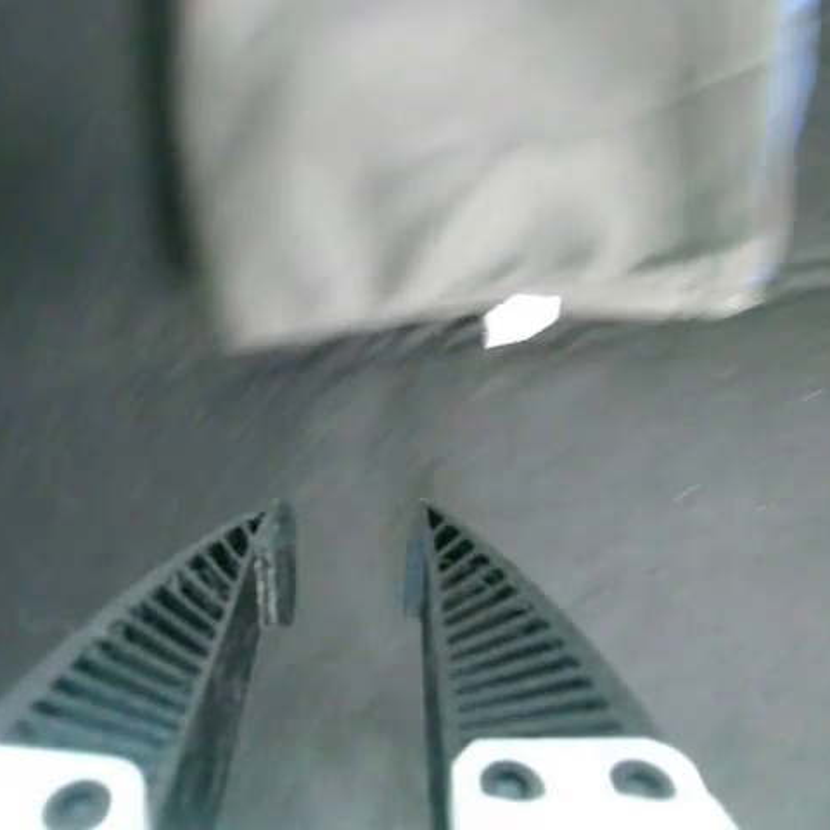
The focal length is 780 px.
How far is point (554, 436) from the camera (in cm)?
27.2
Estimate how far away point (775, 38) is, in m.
0.229
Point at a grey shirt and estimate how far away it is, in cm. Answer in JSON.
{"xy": [481, 156], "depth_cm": 23.4}
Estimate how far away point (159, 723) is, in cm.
8.5
